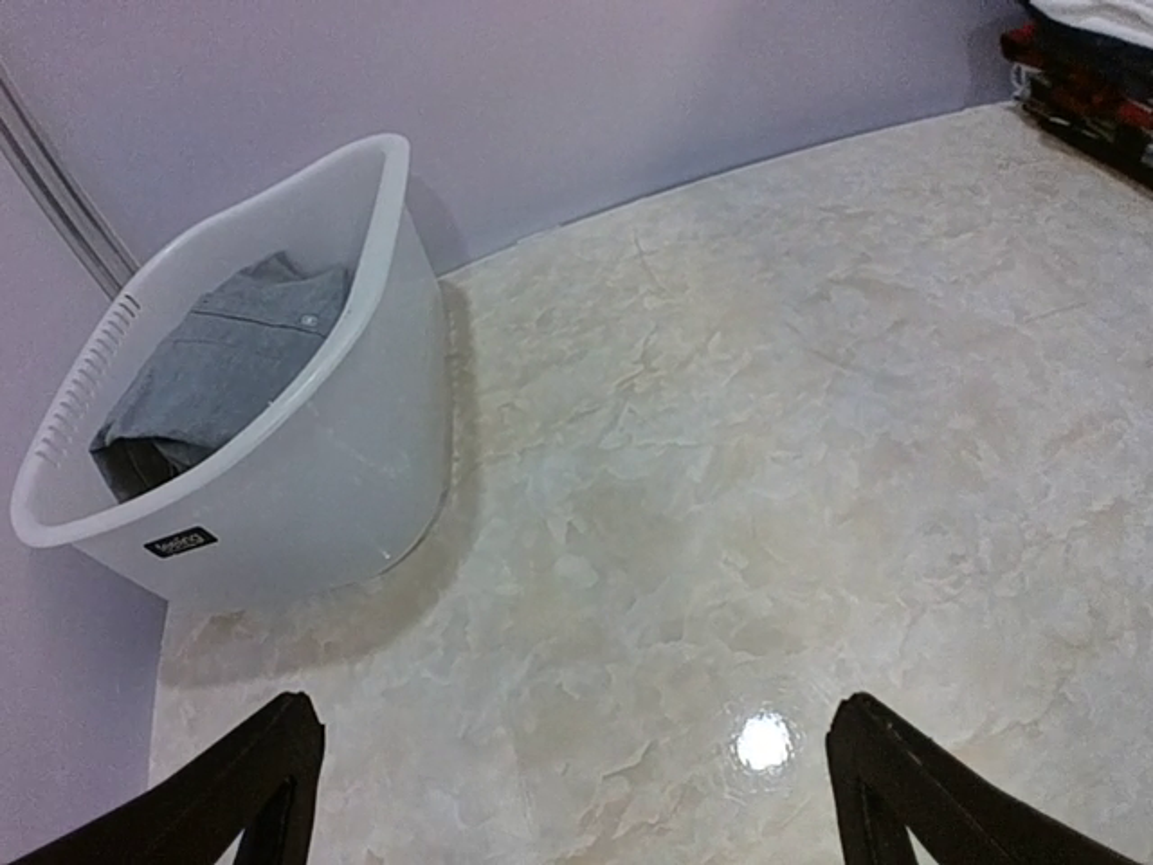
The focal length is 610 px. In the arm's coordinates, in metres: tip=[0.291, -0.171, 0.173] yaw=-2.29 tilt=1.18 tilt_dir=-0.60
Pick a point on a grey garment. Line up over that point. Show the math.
Grey garment: at (254, 332)
Going straight down, the gripper lands at: (681, 816)
Offset right in the picture ≈ -0.230 m
Offset up in the picture ≈ 0.256 m
Picture right, in the arm's axes = (cos(yaw), sin(yaw)) = (cos(-2.29), sin(-2.29)) = (-0.659, -0.752)
Picture up, in the arm's axes = (-sin(yaw), cos(yaw)) = (0.752, -0.659)
Move = offset right · picture right + offset up · picture up = -0.230 · (-0.659, -0.752) + 0.256 · (0.752, -0.659) = (0.344, 0.004) m
Target = tip + move = (0.291, -0.171) + (0.344, 0.004) = (0.635, -0.167) m
Distance to move = √(0.344² + 0.004²) = 0.344 m
Lined up to begin with (within 0.02 m)? 0.344 ≥ 0.02, so no
